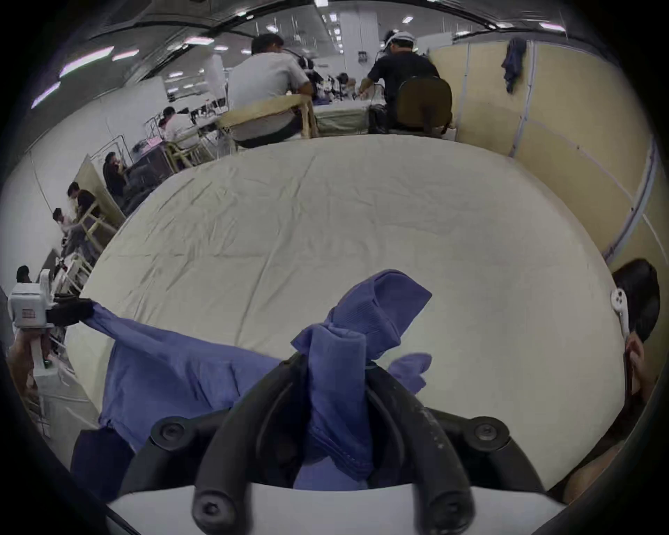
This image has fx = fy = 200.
distance camera the spot at pixel x=449, y=284
Use centimeters.
Answer:
~26 centimetres
Could you estimate how far the spot at pixel x=377, y=201 is from the camera (centimeters)?
Answer:
~39 centimetres
What's the range from the camera to the spot at pixel x=408, y=202 (centimeters)?
Answer:
~38 centimetres
